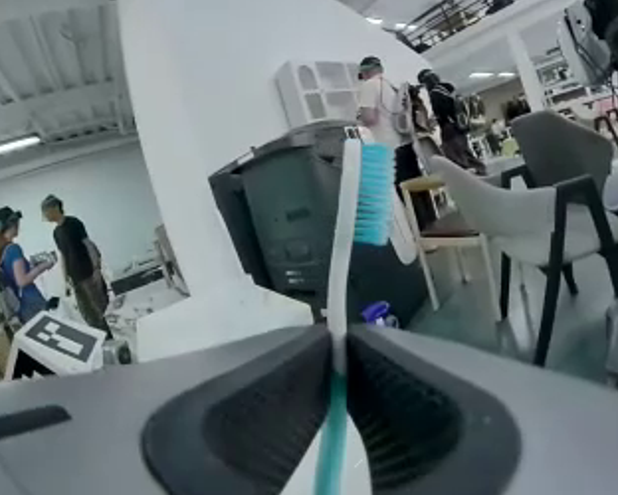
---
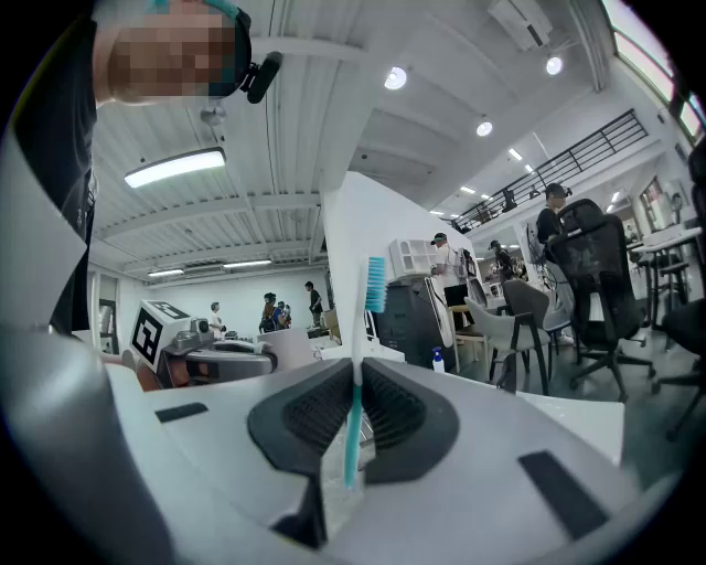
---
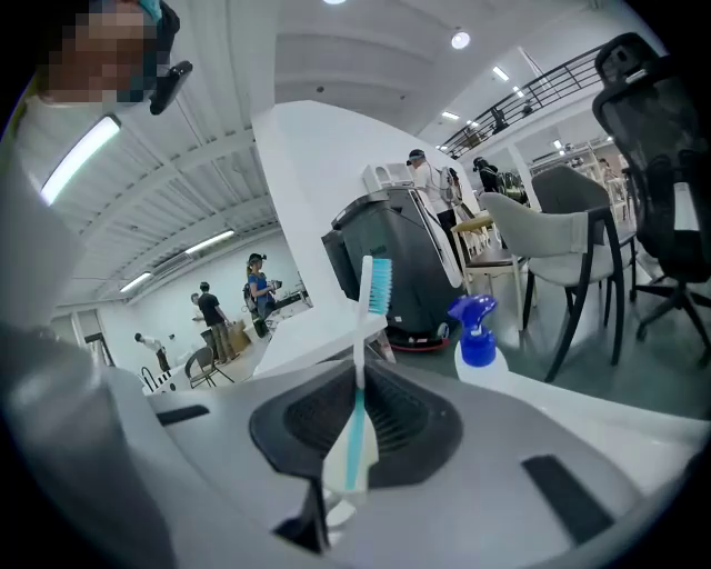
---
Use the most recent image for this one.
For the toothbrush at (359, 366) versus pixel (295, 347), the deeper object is pixel (295, 347).
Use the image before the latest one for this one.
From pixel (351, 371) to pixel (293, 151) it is 218.6 cm.
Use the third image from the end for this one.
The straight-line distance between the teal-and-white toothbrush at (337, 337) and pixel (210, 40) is 282.5 cm.
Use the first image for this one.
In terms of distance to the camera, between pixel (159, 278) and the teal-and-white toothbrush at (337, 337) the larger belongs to pixel (159, 278).
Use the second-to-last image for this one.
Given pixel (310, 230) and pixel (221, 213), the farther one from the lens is pixel (310, 230).
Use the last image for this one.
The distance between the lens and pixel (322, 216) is 204.3 cm.
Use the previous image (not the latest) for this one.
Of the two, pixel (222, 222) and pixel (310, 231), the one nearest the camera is pixel (222, 222).
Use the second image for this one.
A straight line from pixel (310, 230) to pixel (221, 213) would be 181.7 cm long.
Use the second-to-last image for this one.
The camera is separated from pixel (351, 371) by 10.0 cm.
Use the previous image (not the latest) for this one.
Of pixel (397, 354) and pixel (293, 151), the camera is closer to pixel (397, 354).
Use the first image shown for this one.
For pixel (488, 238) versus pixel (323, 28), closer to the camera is pixel (488, 238).
